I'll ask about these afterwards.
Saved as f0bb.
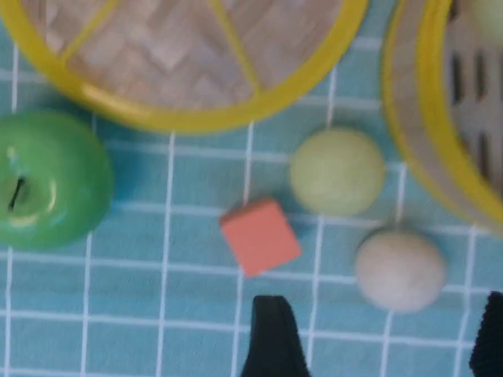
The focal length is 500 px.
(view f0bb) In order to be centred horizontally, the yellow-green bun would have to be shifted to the left.
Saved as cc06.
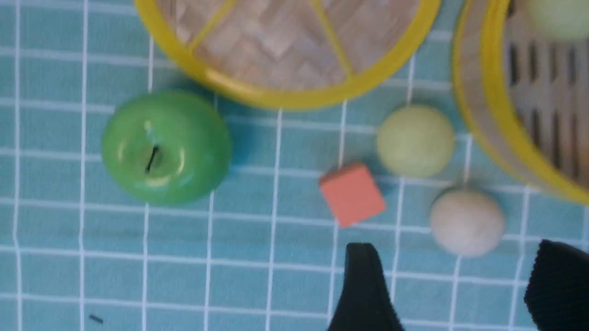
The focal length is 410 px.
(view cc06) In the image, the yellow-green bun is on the right.
